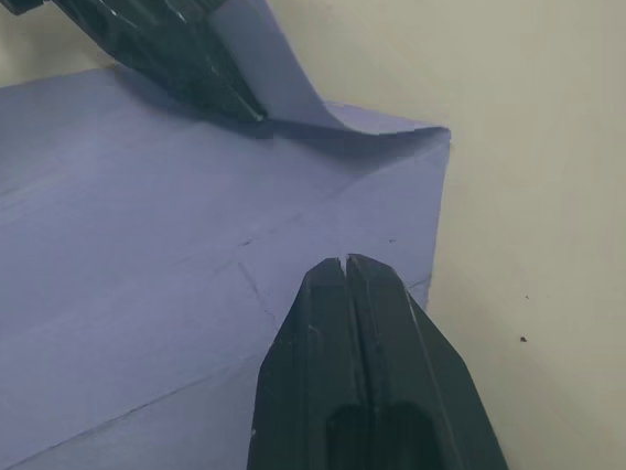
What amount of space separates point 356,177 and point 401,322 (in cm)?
5.4

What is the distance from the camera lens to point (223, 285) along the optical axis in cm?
10.1

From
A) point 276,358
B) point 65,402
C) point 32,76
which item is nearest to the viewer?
point 276,358

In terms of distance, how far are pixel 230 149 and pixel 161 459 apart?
78mm

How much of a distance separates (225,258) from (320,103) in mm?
46

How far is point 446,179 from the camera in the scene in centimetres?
11.3

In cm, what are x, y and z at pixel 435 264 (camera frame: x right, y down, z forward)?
(3.0, 0.7, 10.4)

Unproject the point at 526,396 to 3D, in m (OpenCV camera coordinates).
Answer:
(0.045, 0.034, 0.091)

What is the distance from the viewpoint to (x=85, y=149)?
0.119m

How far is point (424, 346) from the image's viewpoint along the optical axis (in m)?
0.066

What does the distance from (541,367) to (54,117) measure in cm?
14.2

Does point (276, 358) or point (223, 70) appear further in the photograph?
point (223, 70)

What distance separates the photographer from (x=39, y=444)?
8.7cm

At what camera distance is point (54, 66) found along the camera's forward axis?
0.431ft

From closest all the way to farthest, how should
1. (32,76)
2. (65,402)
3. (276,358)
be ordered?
1. (276,358)
2. (65,402)
3. (32,76)

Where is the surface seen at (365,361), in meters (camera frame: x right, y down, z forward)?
(0.008, 0.019, 0.066)

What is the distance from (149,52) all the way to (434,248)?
8.6 cm

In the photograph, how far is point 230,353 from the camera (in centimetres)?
9.1

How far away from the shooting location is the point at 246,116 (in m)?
0.112

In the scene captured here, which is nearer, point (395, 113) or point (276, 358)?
point (276, 358)

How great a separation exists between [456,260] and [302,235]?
1.49 inches

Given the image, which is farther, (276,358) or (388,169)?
(388,169)

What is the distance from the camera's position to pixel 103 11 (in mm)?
100
